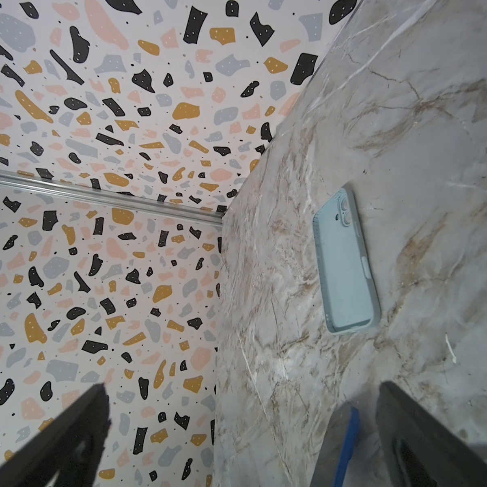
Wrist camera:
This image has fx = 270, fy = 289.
Give me the side offset to the phone case seen at [352, 310], measured from the fingertips.
=> right by 114 millimetres
How far must I push the gripper forward so the fingertips line up with the phone case seen at [352, 310]?
=> 166 millimetres
